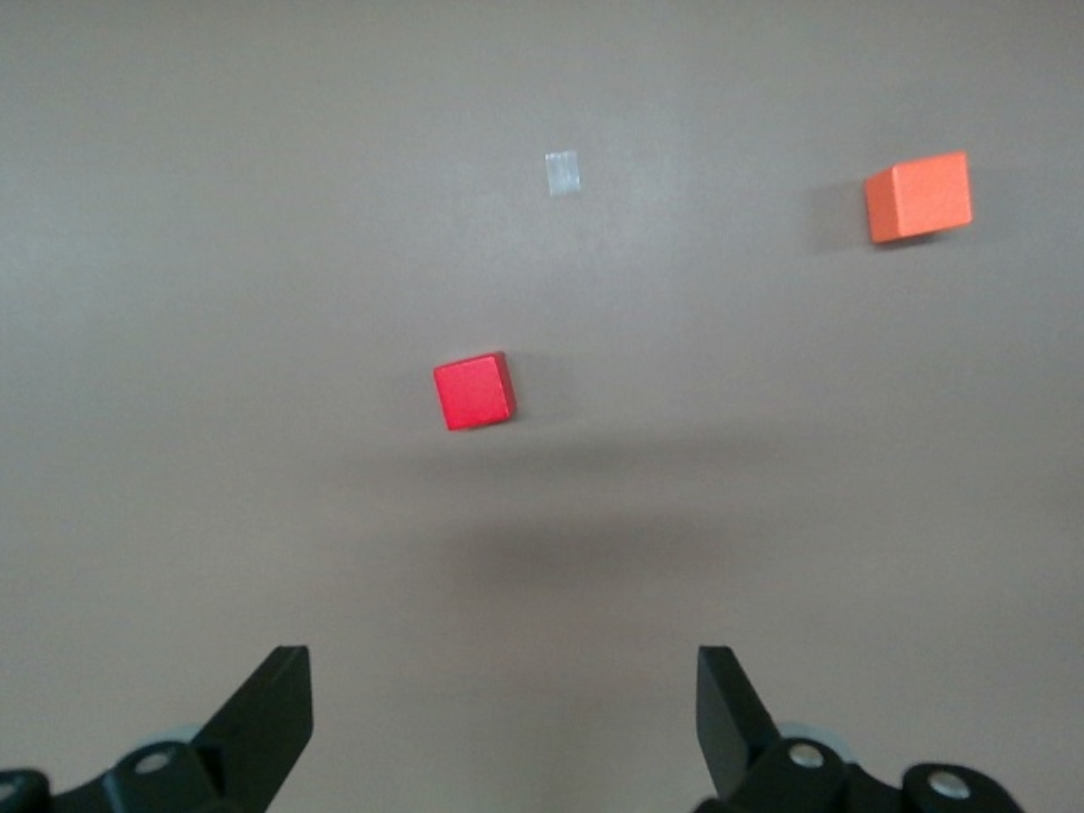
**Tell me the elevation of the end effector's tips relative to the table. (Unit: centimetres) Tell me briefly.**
To bring its tips level with the table, the hand must descend 37.2 cm.

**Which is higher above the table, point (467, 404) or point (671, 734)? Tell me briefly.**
The one that's higher is point (467, 404).

